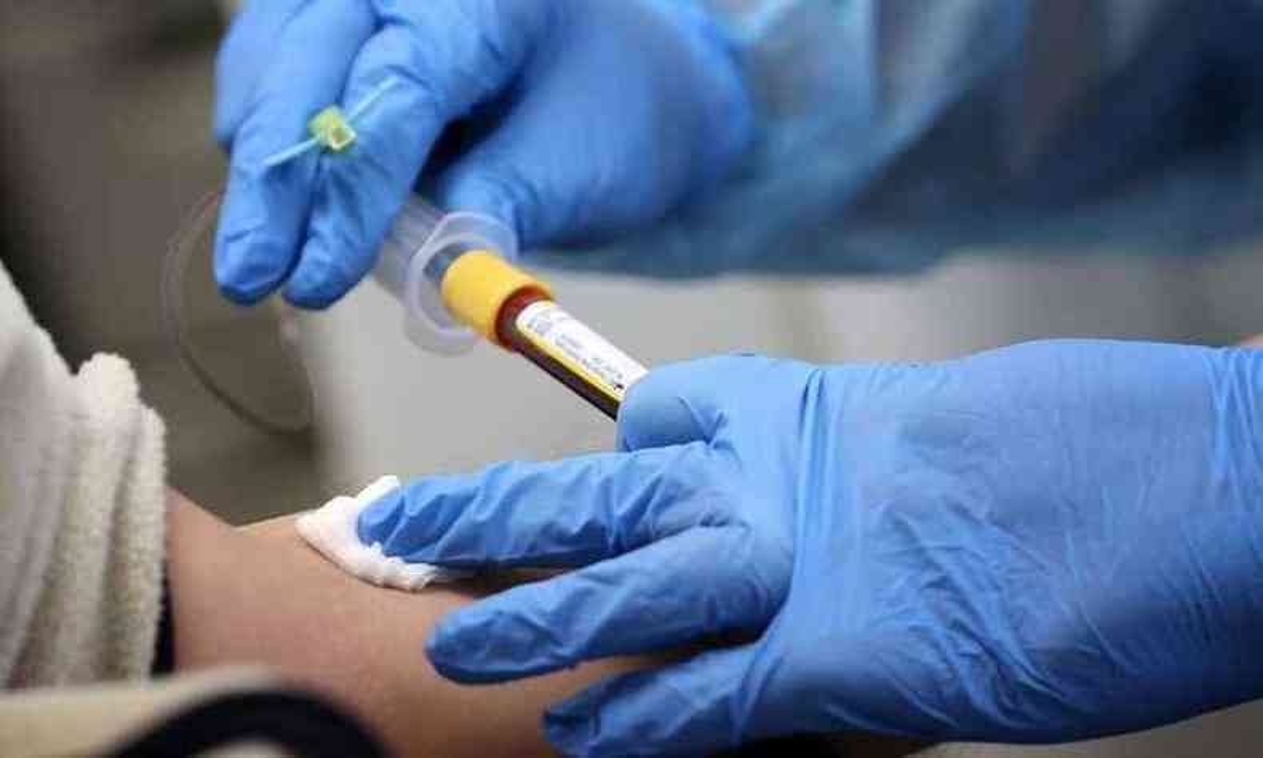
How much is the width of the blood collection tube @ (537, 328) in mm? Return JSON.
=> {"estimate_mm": 14}
